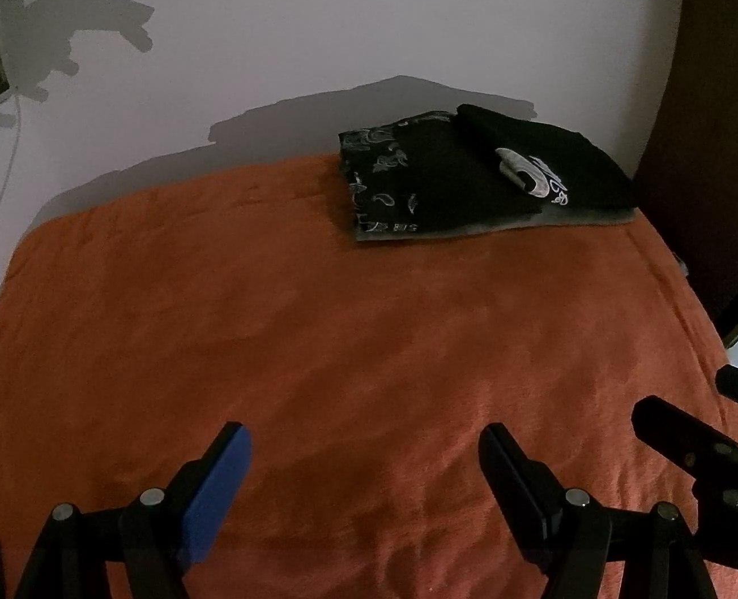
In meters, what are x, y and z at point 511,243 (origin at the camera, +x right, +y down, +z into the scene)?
(0.215, -0.088, 0.497)

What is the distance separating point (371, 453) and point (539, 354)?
0.231 meters

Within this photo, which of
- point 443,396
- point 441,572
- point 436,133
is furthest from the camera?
point 436,133

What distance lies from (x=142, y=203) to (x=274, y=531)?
2.117 feet

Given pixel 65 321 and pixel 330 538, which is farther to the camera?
pixel 65 321

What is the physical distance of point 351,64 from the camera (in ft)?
2.163

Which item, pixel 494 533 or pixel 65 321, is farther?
pixel 65 321

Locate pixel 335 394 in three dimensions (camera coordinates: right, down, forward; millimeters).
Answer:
(-36, 101, 362)

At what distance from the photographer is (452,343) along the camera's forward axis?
39.6cm

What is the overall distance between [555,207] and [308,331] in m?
0.425

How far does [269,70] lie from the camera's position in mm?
640

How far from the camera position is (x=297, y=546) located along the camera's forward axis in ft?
0.866

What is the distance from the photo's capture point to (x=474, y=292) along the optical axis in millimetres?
442

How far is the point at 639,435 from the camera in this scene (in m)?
0.101

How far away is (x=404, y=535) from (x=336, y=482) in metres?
0.085

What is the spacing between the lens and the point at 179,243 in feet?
1.672

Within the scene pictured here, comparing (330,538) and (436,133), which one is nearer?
(330,538)

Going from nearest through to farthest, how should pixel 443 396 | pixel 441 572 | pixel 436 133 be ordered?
pixel 441 572 → pixel 443 396 → pixel 436 133

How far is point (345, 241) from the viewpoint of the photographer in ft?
1.632

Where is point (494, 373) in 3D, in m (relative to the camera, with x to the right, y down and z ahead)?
(0.143, 0.082, 0.372)

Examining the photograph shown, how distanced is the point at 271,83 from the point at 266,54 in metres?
0.077

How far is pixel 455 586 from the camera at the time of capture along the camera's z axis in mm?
238

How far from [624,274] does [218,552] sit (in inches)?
26.53
